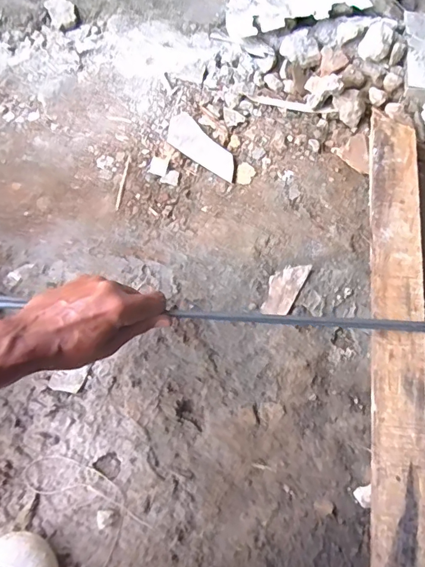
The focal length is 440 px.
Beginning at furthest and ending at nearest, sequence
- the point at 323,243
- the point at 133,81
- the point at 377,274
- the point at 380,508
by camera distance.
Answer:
1. the point at 133,81
2. the point at 323,243
3. the point at 377,274
4. the point at 380,508

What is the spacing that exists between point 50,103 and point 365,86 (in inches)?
18.32

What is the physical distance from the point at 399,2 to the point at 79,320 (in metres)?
0.684

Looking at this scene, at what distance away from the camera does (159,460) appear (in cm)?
54.7

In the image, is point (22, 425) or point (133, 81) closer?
point (22, 425)

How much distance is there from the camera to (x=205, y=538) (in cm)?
52.1

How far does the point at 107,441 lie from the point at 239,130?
1.442ft

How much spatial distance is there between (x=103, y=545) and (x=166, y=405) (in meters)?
0.160

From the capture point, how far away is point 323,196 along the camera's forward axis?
58.9 centimetres

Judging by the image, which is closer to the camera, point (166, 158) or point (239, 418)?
point (239, 418)

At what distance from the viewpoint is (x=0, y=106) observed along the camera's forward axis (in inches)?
25.80

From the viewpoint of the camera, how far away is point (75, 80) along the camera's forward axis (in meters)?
0.651

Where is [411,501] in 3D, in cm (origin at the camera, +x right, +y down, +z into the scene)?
(19.3, 20.8, 43.4)

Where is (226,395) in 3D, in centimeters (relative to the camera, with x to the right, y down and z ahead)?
(1.9, 13.0, 54.3)

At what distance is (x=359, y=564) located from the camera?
49.0 cm

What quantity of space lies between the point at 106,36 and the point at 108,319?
0.482 meters

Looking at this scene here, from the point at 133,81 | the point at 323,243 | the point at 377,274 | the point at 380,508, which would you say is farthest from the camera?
the point at 133,81

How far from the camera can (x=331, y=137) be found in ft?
2.007

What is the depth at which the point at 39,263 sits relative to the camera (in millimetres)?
593

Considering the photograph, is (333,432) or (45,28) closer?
(333,432)

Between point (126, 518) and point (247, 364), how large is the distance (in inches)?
8.54

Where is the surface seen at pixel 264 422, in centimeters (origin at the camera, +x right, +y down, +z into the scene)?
(6.3, 15.9, 53.0)

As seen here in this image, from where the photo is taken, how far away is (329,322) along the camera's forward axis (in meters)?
0.483
